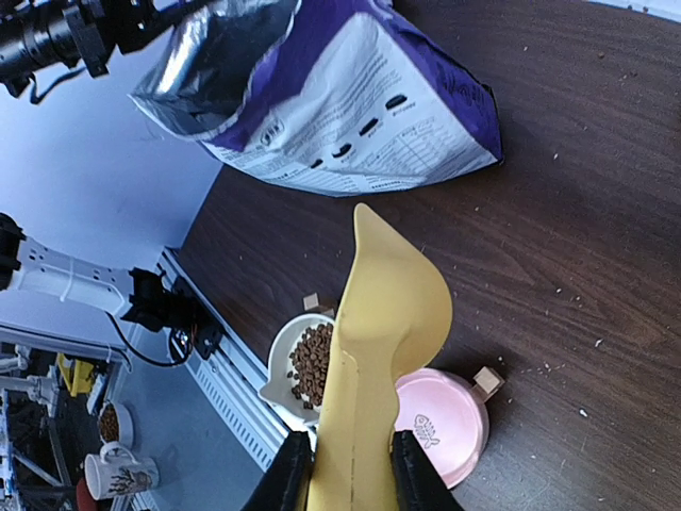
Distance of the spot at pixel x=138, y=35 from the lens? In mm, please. 205 mm
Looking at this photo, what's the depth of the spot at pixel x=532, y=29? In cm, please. 40.3 cm
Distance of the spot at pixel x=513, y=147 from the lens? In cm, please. 38.2 cm
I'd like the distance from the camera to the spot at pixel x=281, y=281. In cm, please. 52.4 cm
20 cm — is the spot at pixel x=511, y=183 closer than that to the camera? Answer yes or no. no
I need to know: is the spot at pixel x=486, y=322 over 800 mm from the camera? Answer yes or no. no
